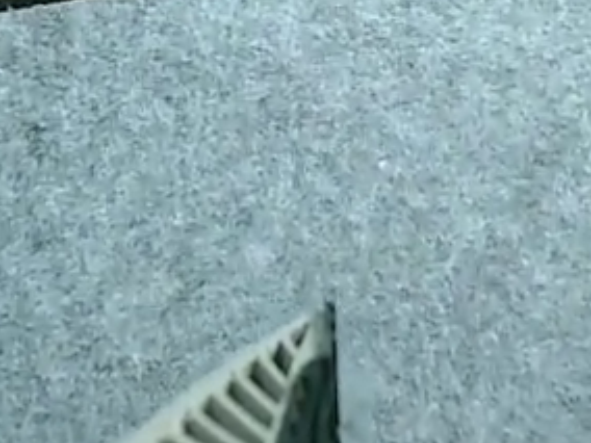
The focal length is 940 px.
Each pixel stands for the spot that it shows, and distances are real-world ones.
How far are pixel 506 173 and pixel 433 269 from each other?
38mm

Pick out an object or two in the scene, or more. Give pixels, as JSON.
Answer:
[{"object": "bare gray table", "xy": [465, 94]}]

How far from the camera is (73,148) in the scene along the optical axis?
260 millimetres

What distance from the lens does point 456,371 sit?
23.6cm

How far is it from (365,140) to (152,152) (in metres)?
0.057

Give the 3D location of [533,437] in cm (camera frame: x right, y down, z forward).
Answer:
(5.8, 5.3, 22.9)

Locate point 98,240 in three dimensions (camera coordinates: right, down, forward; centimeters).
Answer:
(-4.9, 0.5, 25.0)

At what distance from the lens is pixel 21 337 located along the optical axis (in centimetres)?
23.9

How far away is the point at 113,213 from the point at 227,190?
0.029m

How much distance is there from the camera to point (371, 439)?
22.8 centimetres

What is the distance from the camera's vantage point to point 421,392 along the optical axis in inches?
9.19

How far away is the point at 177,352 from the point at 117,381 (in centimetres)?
1.5

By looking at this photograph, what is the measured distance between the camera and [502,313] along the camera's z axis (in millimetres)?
243

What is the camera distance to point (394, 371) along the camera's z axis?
236 mm

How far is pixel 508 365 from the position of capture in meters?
0.237
